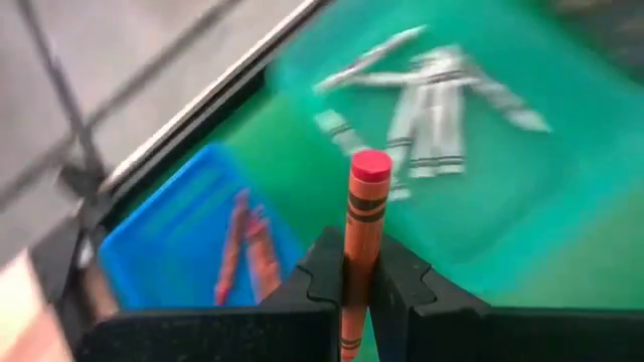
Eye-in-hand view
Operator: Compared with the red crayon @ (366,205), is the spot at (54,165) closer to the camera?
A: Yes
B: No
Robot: B
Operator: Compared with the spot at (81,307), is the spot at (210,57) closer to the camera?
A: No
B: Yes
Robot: A
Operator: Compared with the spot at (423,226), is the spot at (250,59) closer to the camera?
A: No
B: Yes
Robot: A
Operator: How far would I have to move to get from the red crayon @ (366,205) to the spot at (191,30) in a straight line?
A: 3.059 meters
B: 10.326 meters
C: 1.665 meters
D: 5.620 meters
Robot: C
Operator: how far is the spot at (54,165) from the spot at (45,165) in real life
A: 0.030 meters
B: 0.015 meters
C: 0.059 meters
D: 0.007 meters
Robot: C
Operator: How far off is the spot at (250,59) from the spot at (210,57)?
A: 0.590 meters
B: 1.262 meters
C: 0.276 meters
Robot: B
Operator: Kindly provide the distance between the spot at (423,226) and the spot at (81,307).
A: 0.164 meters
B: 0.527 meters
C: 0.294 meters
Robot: C
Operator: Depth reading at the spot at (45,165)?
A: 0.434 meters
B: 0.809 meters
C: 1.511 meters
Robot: C
